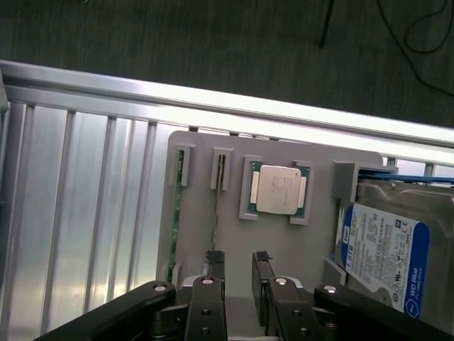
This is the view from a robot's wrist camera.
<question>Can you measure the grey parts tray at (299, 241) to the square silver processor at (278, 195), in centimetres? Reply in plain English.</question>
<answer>A string stretched from the grey parts tray at (299, 241) to the square silver processor at (278, 195) would measure 5.3 centimetres.</answer>
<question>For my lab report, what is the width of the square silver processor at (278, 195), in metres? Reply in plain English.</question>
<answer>The real-world width of the square silver processor at (278, 195) is close to 0.037 metres.</answer>
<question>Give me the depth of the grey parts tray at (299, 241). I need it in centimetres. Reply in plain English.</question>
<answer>The grey parts tray at (299, 241) has a depth from the camera of 26.9 centimetres.</answer>
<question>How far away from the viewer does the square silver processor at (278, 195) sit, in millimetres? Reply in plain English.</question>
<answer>Relative to the camera, the square silver processor at (278, 195) sits at a depth of 254 millimetres.</answer>
